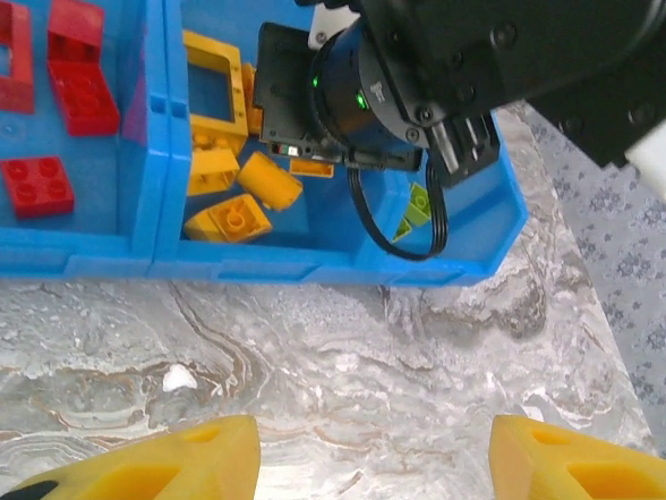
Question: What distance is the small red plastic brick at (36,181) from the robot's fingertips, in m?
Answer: 0.289 m

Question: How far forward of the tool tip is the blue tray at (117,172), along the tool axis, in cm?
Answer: 25.0 cm

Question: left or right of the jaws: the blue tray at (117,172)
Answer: left

